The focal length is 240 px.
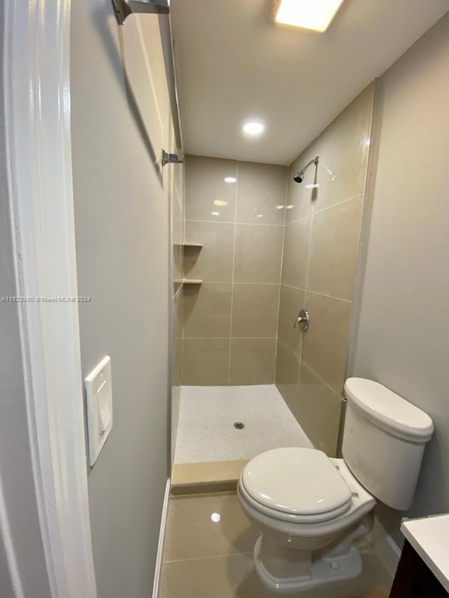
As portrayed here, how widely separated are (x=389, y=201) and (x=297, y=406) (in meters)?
1.64

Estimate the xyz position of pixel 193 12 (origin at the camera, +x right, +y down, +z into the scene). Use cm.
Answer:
(-12, -110, 93)

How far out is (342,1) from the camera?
856mm

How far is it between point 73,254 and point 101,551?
0.52m

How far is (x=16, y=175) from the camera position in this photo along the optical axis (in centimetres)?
21

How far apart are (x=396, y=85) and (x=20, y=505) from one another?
5.88 feet

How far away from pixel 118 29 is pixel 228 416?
7.47 feet

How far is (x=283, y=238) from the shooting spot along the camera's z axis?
2.37 m

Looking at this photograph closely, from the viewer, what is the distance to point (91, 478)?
1.22ft

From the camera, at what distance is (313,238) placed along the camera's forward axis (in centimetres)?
180

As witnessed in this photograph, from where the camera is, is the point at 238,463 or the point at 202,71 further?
the point at 238,463

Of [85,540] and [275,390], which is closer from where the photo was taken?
[85,540]

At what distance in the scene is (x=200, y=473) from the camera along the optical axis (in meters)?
1.50

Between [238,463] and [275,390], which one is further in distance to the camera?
[275,390]

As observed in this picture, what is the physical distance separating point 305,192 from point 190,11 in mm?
1301

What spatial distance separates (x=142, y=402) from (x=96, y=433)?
0.37 meters

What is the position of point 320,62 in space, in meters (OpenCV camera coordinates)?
(0.45, -1.10, 1.13)

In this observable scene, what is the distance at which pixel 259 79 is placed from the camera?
1242 mm

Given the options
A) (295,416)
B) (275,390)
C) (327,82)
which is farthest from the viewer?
(275,390)

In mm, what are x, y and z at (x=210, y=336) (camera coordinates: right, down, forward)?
(-145, 381, 2436)

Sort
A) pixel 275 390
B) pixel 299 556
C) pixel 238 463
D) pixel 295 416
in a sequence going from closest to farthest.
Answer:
pixel 299 556, pixel 238 463, pixel 295 416, pixel 275 390

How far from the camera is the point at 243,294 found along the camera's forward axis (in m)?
2.41

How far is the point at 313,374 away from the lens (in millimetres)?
1781
